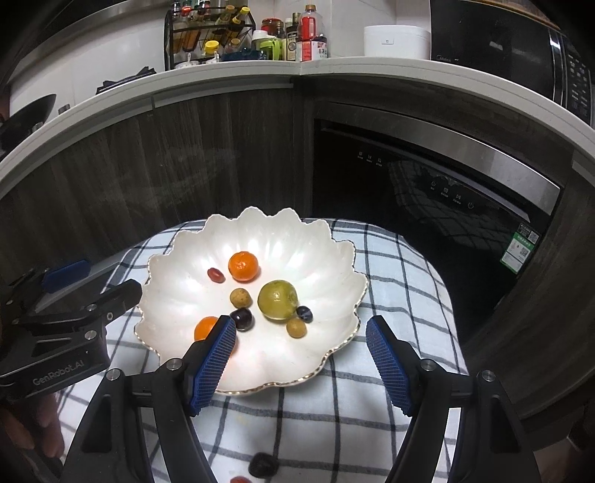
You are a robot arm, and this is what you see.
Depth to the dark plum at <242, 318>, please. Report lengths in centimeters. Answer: about 26 centimeters
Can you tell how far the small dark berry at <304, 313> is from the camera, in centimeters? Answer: about 26 centimeters
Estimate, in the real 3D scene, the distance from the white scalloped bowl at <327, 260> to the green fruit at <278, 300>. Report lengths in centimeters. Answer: about 10 centimeters
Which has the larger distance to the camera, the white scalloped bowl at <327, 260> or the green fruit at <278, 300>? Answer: the white scalloped bowl
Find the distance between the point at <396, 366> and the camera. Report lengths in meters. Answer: about 0.08 meters
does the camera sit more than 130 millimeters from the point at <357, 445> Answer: yes
